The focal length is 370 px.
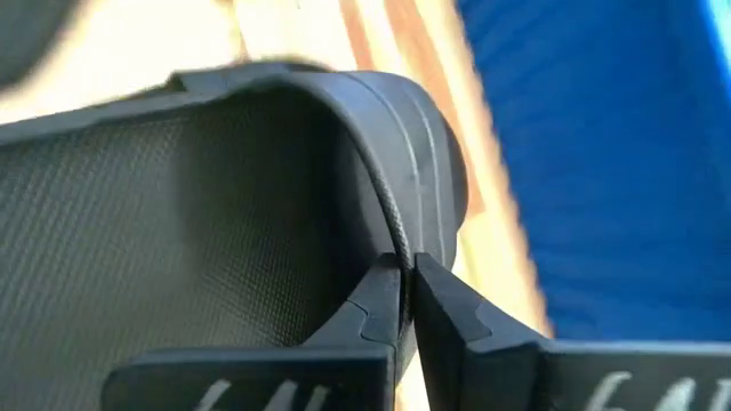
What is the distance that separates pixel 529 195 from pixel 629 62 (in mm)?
145

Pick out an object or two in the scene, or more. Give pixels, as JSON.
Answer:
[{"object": "footbed", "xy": [126, 228]}]

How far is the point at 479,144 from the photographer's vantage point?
1.152ft

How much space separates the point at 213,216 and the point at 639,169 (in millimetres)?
264

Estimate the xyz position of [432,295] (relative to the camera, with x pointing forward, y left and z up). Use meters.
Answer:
(0.078, -0.013, -0.018)

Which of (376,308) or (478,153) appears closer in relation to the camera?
(376,308)

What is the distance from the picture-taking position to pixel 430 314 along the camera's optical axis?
3.07 inches

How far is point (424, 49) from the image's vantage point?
0.344 meters

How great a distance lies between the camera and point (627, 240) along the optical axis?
273mm

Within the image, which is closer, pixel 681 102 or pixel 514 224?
pixel 681 102

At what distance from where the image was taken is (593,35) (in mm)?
246

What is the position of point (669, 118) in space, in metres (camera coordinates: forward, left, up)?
(0.218, -0.177, 0.053)

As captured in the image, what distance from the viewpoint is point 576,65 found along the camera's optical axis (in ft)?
0.872

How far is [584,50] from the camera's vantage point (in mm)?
256

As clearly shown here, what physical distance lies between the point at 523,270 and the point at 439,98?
7.03 inches

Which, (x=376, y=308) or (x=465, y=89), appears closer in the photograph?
(x=376, y=308)

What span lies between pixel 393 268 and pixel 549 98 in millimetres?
269

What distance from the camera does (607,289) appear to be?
30.4 cm
